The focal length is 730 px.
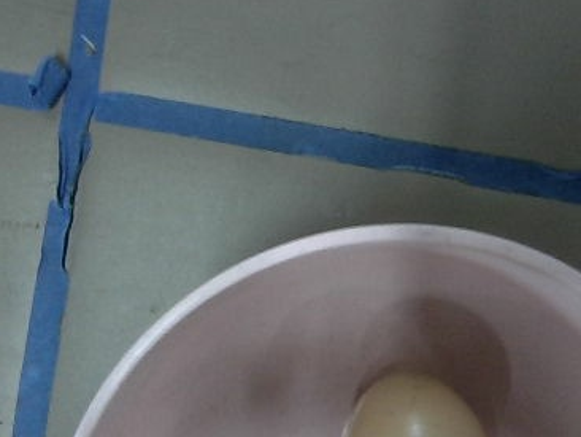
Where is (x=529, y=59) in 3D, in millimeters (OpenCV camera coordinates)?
(70, -46, 215)

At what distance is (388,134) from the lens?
0.216 m

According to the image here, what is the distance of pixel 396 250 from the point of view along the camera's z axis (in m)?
0.185

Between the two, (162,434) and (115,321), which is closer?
(162,434)

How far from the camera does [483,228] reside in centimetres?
21.6

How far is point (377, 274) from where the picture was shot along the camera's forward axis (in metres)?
0.196

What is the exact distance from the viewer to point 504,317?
7.63 inches

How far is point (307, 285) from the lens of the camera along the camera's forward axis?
19.6 centimetres

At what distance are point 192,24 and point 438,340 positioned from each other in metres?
0.115

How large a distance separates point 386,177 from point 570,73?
0.202 ft

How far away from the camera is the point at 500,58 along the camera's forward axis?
0.707ft

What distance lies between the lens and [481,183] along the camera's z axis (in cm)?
21.6

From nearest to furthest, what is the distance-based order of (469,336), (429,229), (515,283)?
(429,229) < (515,283) < (469,336)

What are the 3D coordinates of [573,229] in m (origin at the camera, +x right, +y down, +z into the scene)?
(0.084, 0.003, 0.216)

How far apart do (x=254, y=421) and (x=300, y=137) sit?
0.274 feet

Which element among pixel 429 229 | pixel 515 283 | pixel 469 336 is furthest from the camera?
pixel 469 336

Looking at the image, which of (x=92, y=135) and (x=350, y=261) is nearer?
(x=350, y=261)

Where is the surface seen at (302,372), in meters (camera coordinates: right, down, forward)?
(0.003, 0.044, 0.210)

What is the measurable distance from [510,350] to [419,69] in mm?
85

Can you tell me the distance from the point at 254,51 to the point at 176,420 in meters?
0.106

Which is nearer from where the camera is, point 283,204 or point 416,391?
point 416,391

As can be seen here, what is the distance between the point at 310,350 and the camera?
0.209 m
